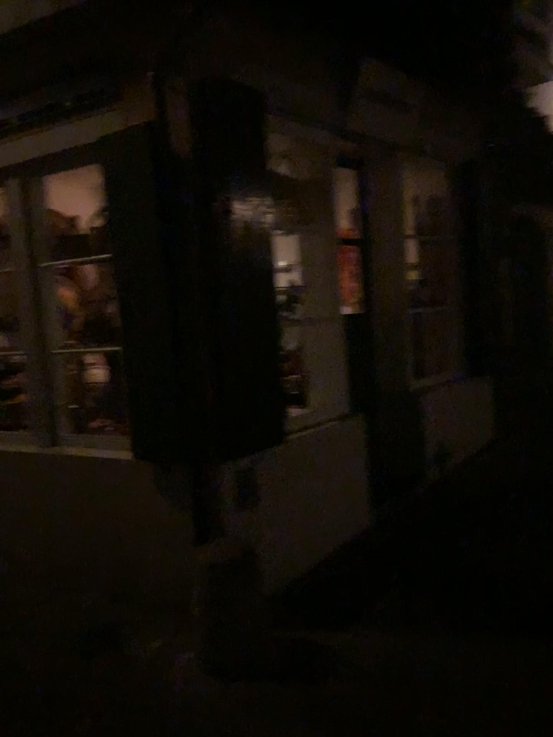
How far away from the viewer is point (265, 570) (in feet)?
10.2

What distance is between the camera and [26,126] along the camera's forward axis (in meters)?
3.11

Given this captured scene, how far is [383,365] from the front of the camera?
452 cm

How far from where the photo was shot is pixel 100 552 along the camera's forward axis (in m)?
3.15

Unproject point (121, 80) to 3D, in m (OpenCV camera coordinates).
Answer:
(-0.72, -1.31, 2.88)

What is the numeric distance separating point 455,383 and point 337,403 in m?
1.16

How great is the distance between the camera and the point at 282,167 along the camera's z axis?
152 inches

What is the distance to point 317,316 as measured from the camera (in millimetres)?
4094

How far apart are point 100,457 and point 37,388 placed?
0.65 m

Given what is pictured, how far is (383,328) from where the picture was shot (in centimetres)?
451

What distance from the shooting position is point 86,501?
10.8 feet

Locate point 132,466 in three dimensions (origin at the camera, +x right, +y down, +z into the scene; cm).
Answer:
(-74, 55, 317)

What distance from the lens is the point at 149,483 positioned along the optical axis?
10.2 ft

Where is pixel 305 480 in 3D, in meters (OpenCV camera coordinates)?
(0.18, 0.71, 3.63)

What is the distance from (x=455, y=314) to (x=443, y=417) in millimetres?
858
